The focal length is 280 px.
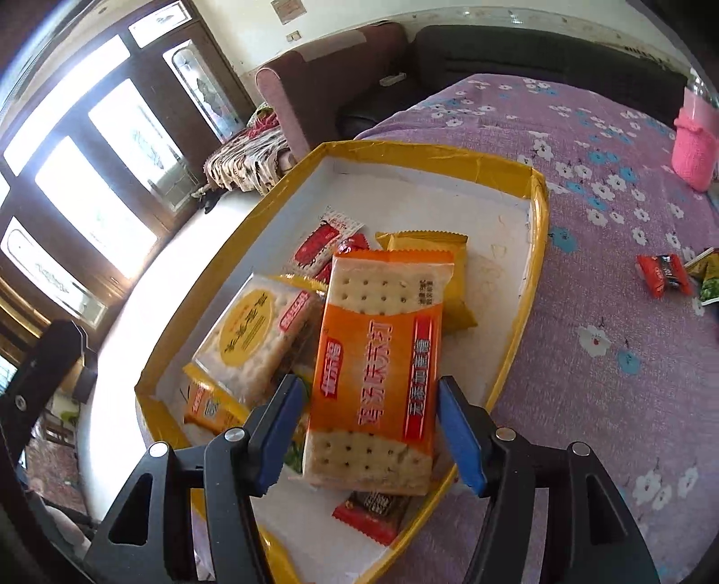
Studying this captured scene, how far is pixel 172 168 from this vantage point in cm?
203.7

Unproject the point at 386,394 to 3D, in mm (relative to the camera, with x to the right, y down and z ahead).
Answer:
(8, 36, 115)

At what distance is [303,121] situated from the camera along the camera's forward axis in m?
1.01

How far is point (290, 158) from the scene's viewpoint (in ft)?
4.25

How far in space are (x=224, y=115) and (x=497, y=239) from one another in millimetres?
3283

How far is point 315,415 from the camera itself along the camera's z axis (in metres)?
0.12

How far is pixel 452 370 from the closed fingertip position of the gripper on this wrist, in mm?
54

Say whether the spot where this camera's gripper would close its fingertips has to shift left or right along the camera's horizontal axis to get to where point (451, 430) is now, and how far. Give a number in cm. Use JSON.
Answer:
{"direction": "right", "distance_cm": 3.0}

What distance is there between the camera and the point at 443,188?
226 mm

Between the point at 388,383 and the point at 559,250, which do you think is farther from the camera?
the point at 559,250

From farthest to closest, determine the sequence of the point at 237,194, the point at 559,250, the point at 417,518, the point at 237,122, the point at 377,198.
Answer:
the point at 237,122 > the point at 237,194 > the point at 377,198 > the point at 559,250 > the point at 417,518

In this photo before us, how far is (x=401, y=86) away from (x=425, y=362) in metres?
1.50

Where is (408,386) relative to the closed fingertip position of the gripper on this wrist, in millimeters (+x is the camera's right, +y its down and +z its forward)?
(17, -3, -15)

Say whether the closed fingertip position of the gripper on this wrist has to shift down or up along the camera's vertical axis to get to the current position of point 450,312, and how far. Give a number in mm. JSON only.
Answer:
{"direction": "up", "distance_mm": 35}

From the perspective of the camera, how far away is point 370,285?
132mm

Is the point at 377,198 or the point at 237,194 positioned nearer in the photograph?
the point at 377,198

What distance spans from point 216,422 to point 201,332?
0.10 metres

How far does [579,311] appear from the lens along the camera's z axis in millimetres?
145

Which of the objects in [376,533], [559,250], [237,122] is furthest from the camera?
[237,122]

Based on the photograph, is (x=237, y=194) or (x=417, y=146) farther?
(x=237, y=194)

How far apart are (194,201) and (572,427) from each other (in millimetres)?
3195

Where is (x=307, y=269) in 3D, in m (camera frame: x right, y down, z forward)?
(-0.046, -0.031, 0.210)

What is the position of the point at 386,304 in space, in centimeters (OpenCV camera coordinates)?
(0.9, -0.2, 12.8)

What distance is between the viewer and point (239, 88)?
2075mm

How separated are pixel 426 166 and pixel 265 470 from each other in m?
0.25

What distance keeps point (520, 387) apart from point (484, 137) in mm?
269

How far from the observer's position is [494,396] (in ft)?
0.34
